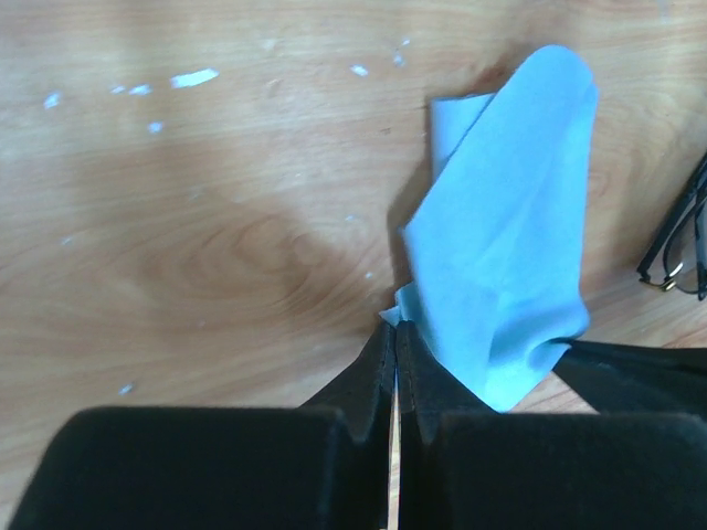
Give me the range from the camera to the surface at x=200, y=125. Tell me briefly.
Maybe 109 mm.

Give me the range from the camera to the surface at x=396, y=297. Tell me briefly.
Maybe 149 mm.

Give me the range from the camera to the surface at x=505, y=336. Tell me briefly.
Maybe 167 mm.

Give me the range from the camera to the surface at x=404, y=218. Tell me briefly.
Maybe 139 mm.

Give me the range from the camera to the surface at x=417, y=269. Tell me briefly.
Maybe 141 mm.

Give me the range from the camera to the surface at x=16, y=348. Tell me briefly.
Maybe 113 mm.

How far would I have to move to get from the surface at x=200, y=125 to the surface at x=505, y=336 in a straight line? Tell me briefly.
Approximately 120 mm.

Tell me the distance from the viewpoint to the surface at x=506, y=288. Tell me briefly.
About 163 mm.

